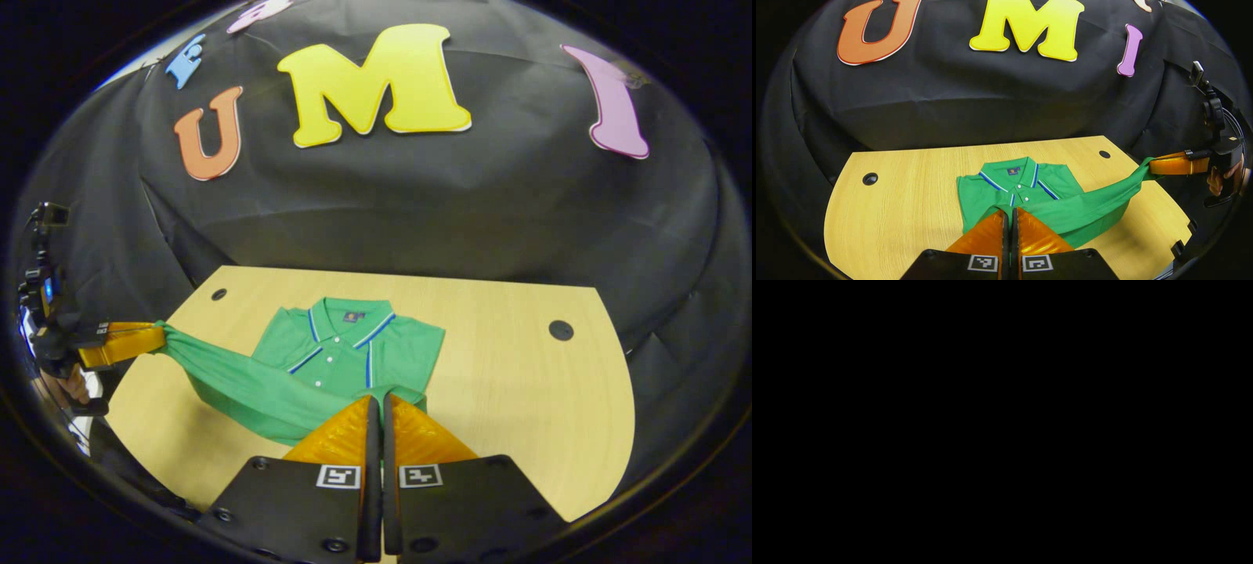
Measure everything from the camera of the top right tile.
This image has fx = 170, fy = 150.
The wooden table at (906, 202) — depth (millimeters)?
321 millimeters.
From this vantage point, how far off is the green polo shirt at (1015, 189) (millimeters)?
408 millimeters.
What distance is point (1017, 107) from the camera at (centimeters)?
52.5 centimeters.
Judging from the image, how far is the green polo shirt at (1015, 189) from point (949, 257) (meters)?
0.360 meters.
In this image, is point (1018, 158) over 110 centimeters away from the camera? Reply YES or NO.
NO.
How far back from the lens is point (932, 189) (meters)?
0.373 meters.
